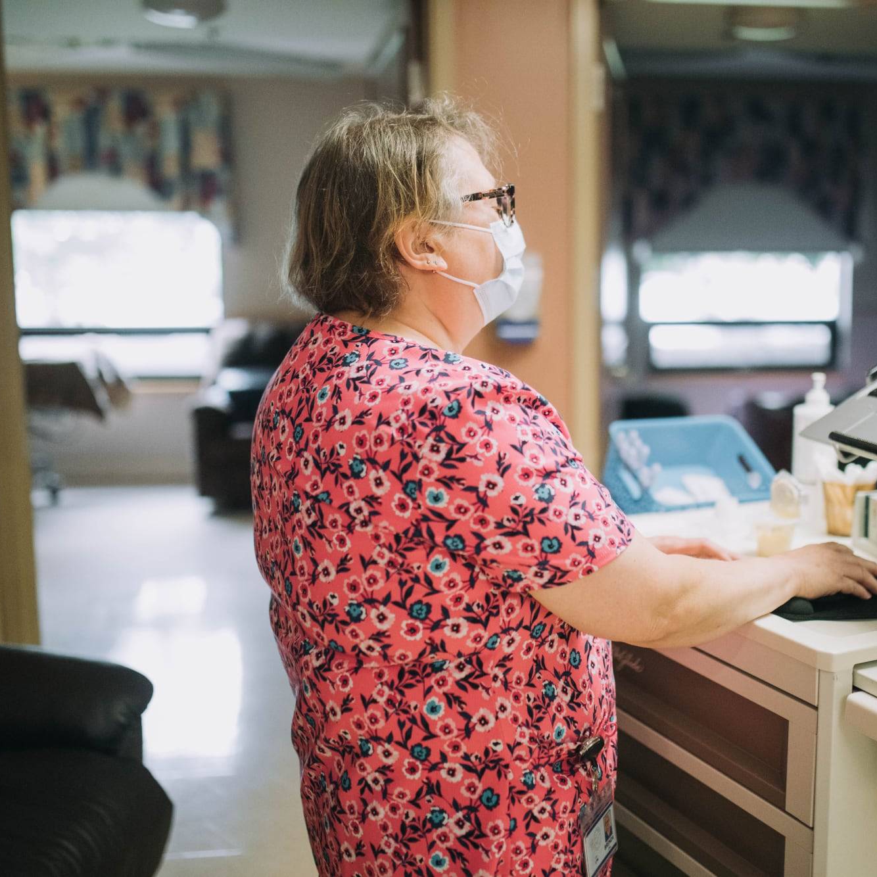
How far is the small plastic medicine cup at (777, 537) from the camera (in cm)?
144.4
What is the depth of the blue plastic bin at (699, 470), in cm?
193.4
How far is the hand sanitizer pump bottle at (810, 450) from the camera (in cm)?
168.9
